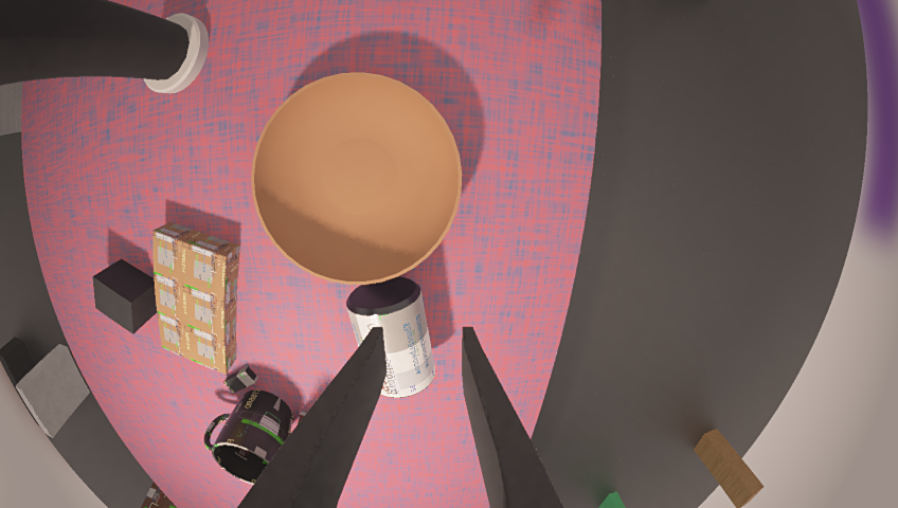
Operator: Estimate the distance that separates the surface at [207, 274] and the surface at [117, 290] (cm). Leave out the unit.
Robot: 14.7
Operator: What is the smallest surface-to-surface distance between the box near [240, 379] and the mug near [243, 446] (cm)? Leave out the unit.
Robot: 1.1
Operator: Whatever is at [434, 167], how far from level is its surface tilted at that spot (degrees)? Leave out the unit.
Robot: 43
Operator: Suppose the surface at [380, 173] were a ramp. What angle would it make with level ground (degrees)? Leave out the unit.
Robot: 0
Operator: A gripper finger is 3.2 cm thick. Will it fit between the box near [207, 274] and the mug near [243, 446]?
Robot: Yes
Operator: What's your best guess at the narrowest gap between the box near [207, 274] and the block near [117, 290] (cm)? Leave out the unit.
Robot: 2.2
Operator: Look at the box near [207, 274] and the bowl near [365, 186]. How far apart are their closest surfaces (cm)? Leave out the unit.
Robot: 6.6
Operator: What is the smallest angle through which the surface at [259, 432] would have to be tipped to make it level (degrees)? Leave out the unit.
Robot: 88
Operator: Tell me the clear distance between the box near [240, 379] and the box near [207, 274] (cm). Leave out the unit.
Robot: 1.7
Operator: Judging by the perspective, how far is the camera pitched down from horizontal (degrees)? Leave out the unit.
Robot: 69
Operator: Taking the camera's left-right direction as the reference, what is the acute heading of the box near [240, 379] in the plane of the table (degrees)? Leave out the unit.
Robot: 28
